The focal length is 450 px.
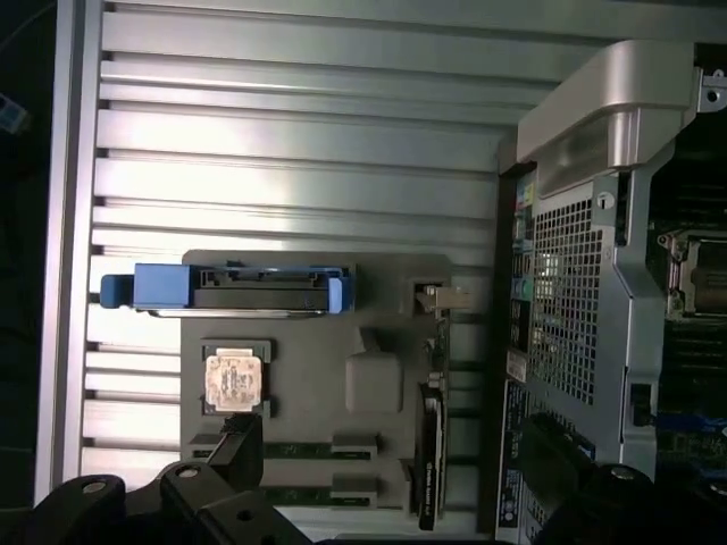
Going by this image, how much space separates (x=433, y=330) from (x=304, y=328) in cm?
10.3

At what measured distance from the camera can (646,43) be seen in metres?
0.201

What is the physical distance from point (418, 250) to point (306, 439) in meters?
0.179

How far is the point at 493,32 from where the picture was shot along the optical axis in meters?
0.365

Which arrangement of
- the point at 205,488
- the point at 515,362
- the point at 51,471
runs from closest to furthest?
1. the point at 205,488
2. the point at 515,362
3. the point at 51,471

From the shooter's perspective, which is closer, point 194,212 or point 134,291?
point 134,291

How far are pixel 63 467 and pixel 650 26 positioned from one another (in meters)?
0.607

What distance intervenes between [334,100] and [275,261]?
0.460 feet

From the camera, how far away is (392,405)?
225 mm

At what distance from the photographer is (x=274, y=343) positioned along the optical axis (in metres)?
0.357

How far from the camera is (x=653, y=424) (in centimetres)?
20.4

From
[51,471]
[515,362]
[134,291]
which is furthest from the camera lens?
[51,471]

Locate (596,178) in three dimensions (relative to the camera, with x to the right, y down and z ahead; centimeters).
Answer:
(11.8, -5.0, 22.3)

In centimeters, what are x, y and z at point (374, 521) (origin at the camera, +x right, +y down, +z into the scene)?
(1.0, 20.2, 36.7)

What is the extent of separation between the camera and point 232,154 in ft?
1.194

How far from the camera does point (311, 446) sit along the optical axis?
1.168ft

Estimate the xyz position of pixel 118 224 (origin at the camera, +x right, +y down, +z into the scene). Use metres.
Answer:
(-0.200, -0.044, 0.365)

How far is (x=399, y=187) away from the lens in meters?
0.367

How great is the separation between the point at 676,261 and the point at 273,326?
32.5 centimetres

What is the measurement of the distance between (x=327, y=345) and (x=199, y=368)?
0.105 m

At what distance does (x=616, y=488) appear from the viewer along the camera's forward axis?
9.0 centimetres

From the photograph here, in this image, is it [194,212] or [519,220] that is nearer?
[519,220]

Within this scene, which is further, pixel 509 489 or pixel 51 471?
pixel 51 471
